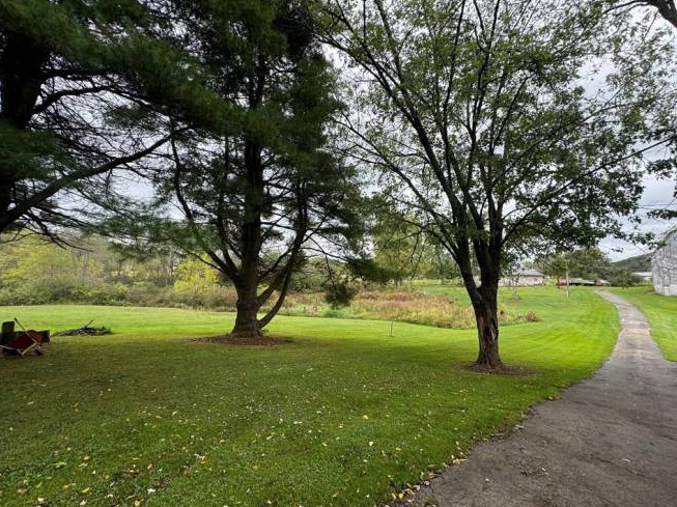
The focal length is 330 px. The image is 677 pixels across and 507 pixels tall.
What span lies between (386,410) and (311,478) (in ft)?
7.19

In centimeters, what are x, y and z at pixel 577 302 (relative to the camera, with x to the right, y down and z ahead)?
(2626, 531, 3535)

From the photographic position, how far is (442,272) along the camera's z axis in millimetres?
9632

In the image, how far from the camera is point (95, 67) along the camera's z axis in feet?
15.4

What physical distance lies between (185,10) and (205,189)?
3.79 metres

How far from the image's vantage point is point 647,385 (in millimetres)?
7596

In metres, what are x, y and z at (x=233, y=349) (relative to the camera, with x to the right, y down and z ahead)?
(-3.07, 2.83, 9.83)

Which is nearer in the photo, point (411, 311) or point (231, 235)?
point (231, 235)

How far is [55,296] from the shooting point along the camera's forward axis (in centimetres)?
3210

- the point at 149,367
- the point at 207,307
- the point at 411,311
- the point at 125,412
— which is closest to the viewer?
the point at 125,412

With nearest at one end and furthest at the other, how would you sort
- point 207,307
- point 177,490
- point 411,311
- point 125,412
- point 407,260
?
point 177,490
point 125,412
point 407,260
point 411,311
point 207,307

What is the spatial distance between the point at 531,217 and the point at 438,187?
2.70m

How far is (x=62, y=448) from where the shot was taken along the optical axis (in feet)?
11.3

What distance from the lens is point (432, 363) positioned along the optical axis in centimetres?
917

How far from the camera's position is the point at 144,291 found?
35584mm

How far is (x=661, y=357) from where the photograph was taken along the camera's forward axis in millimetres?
11467

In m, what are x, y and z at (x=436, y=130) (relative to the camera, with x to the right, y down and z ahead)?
(2.69, -3.36, 8.78)

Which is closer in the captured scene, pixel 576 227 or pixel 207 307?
pixel 576 227

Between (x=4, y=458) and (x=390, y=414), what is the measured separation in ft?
13.9

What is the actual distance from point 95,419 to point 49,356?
5762mm

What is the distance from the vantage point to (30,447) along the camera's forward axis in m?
3.45

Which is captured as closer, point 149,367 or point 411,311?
point 149,367

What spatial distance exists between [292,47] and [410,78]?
4589 millimetres
